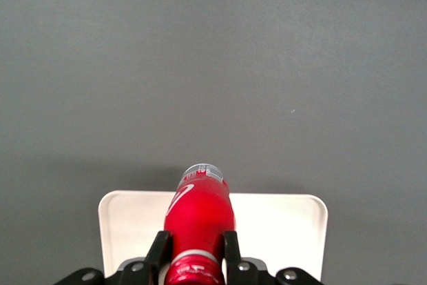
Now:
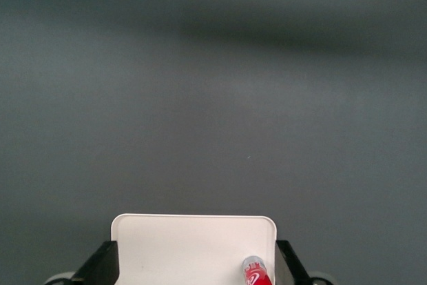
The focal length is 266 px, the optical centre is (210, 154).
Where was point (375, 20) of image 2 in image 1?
out of view
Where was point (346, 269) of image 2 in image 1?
[415, 261]
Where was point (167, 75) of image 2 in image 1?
out of view
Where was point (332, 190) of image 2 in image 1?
[410, 156]
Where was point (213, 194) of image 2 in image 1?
[241, 161]
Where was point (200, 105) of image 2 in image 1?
[223, 28]
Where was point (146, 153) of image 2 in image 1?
[144, 102]
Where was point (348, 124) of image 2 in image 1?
out of view
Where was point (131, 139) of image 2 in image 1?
[122, 81]
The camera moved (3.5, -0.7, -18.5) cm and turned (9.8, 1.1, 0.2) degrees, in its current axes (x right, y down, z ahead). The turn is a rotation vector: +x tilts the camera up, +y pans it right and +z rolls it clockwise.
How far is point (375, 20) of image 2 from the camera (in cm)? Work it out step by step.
Same point in image 1: out of view, so can't triangulate
Depth by eye ~ 59.8 cm
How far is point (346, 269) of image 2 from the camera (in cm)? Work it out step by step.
Same point in image 1: (415, 261)
Lens distortion: small
Corrected for the turn = (415, 261) rotated by (-9.8, -1.1, -0.2) degrees = (425, 315)
Disparity in x = 425 - 346 = 79 px
Pixels from centre = 425 - 210 = 215 px
Depth = (focal length * move right - pixels from centre * move ahead) / disparity = (266 * 3.5 - 215 * (-18.5)) / 79 = (931 - (-3977.5)) / 79 = 4908.5 / 79 = 62.1 cm
